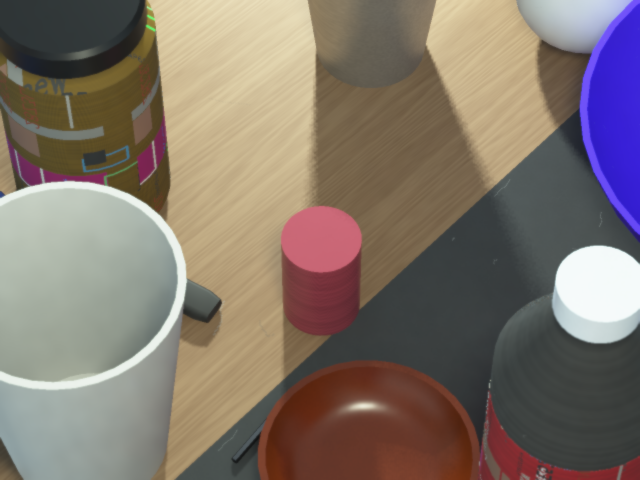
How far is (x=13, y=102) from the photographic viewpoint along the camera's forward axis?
2.730 ft

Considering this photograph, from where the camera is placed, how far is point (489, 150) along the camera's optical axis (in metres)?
0.935

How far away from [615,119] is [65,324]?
25.3cm

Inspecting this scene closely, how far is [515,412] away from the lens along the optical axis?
0.716 metres

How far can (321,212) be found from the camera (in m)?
0.855

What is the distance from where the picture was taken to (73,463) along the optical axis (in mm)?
790

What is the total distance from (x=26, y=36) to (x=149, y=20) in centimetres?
5.4

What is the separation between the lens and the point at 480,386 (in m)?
0.862

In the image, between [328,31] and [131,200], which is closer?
[131,200]

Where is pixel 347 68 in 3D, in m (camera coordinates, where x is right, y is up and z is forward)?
(0.012, 0.078, 0.945)

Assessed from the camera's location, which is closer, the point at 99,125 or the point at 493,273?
the point at 99,125

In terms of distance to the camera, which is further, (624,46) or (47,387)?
(624,46)

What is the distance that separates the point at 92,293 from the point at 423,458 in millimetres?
148

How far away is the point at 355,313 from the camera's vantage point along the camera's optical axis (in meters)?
0.878

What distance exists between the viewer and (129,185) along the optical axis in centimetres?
87.3

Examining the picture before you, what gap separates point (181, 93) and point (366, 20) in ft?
0.326

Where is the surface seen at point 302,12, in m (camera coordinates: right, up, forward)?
(-0.008, 0.107, 0.981)

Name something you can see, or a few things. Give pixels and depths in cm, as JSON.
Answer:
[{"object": "cylinder", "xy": [321, 270], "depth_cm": 83.8}]
